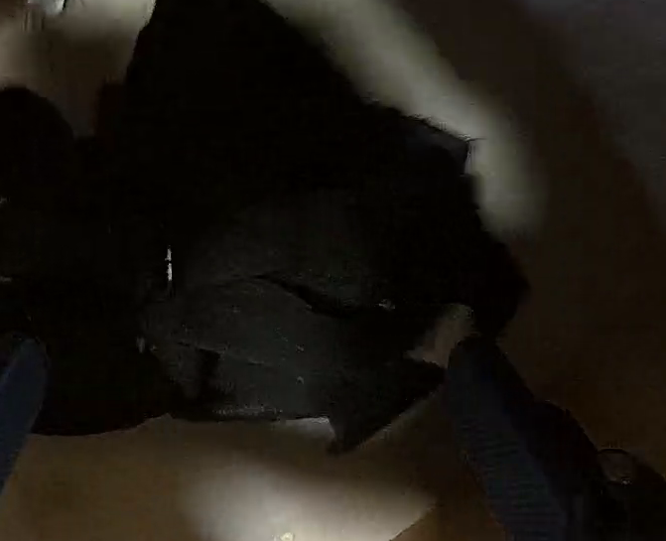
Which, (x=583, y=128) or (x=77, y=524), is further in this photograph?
(x=583, y=128)

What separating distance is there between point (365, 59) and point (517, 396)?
0.130m

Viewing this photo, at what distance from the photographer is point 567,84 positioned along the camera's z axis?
209mm

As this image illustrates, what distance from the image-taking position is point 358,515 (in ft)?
0.608

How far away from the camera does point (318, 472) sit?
0.182 m

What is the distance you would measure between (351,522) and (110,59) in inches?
6.46

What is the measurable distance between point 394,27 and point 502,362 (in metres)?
0.130

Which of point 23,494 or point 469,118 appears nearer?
point 23,494

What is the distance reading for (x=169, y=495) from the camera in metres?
0.171

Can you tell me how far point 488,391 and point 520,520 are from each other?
0.024 m

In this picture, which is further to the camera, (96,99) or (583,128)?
(583,128)

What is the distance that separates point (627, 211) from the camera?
0.214m

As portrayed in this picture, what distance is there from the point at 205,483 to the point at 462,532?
0.261ft

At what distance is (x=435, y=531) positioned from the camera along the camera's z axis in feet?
0.598

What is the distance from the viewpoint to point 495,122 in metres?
0.200

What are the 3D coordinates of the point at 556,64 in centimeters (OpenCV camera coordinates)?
(8.5, -7.3, 20.8)

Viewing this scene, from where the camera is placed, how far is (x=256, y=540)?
0.177 m

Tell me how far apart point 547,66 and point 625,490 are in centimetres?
17.2

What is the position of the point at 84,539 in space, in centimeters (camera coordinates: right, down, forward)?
(-7.2, 8.6, 16.5)

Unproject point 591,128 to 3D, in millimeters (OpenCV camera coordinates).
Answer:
(98, -49, 211)

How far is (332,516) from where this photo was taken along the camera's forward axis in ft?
0.601
